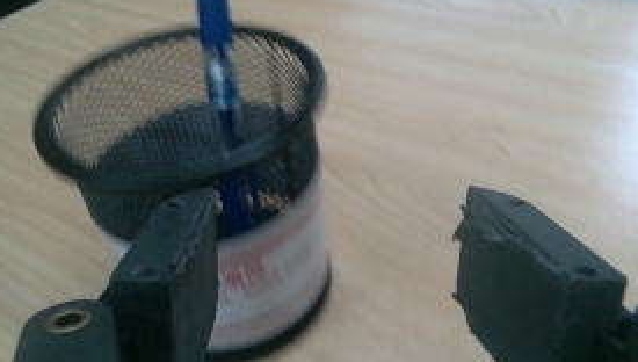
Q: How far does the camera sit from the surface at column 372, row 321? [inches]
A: About 7.9in.
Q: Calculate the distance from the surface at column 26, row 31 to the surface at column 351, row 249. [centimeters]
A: About 39.5cm.
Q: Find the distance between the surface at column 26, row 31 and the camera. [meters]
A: About 0.451m.
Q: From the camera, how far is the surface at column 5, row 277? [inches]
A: About 9.1in.
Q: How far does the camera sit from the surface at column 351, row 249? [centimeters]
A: About 23.1cm.
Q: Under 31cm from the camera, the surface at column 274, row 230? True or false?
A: True.
